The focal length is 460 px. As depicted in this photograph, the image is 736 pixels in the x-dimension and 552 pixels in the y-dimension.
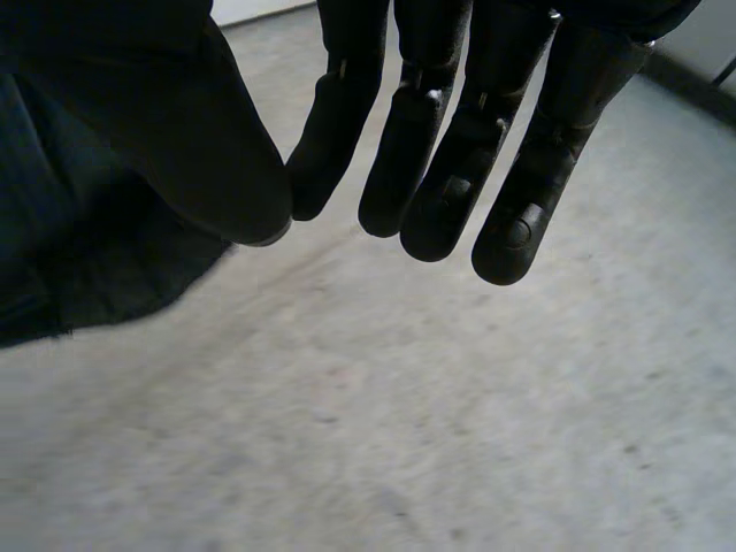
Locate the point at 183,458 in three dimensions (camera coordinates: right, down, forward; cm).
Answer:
(-19.3, 19.8, 48.0)

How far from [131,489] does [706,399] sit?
753 mm

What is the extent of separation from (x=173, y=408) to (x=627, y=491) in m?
0.549

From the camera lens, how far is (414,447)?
20.86 inches

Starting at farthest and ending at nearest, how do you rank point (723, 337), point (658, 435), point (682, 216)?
point (682, 216), point (723, 337), point (658, 435)

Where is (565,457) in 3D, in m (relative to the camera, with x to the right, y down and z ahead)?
(0.249, 0.229, 0.558)

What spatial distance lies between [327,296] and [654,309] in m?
0.530

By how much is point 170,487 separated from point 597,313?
2.061 feet

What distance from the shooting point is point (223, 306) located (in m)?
0.589

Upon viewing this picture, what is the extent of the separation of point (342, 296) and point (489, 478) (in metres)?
0.292

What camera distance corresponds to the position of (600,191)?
87.6cm

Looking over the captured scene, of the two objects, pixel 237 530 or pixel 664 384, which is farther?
pixel 664 384

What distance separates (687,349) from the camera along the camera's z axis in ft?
2.272

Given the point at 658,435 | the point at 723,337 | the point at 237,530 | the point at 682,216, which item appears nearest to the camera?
the point at 237,530

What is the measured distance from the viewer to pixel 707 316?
740mm

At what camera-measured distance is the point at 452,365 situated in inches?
23.65

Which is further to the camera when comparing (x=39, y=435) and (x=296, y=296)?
(x=296, y=296)

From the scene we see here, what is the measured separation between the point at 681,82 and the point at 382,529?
1.326 meters

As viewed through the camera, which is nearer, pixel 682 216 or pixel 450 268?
pixel 450 268

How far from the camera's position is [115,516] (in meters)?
0.439

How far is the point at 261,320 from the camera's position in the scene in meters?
0.588

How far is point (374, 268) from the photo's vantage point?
0.667 metres

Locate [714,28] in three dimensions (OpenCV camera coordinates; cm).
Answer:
(86.2, -60.1, 110.6)
